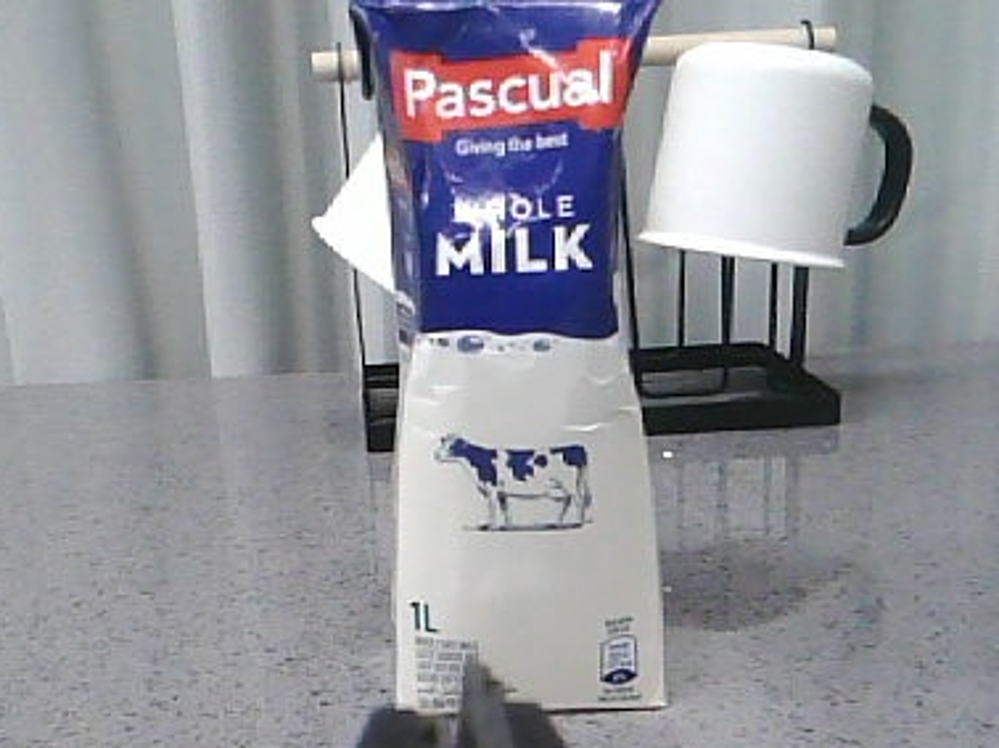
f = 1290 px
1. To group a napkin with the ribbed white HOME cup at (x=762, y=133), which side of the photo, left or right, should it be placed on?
right
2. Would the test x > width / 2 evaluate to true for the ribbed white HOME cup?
yes
